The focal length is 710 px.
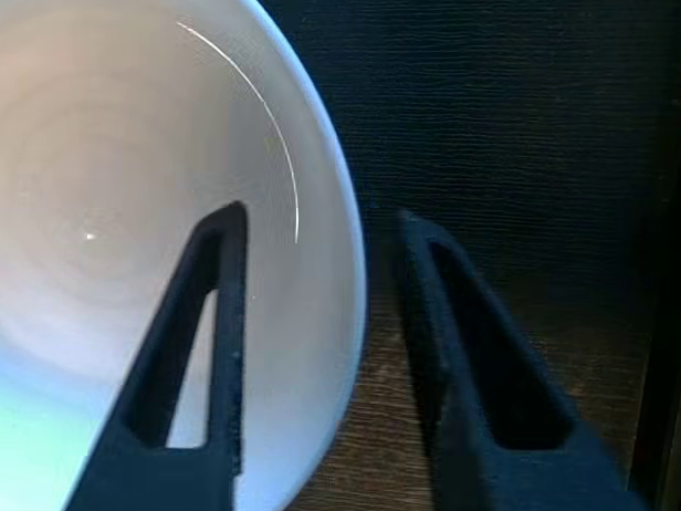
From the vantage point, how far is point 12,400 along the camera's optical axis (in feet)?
0.51

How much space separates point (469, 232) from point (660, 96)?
4.5cm

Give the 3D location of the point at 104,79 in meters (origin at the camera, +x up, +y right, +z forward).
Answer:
(0.038, -0.051, 0.148)

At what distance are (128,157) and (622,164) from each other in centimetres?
10.4

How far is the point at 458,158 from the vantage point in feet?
0.51

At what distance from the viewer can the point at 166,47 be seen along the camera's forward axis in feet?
0.47

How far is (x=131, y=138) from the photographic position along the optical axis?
153 millimetres

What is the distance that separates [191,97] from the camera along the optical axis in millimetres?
149

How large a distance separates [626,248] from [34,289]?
131 mm

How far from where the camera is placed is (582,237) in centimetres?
15.5

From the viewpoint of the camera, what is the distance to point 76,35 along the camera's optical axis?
0.471 ft

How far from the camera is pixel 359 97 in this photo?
15.4 centimetres

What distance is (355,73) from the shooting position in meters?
0.15

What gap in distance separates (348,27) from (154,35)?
1.60 inches

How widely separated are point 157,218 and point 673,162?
0.11 m

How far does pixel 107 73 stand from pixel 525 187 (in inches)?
3.61

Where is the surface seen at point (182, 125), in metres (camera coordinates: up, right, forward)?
(0.028, -0.035, 0.152)

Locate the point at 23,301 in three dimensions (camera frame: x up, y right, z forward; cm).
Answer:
(-1.1, -7.5, 16.0)
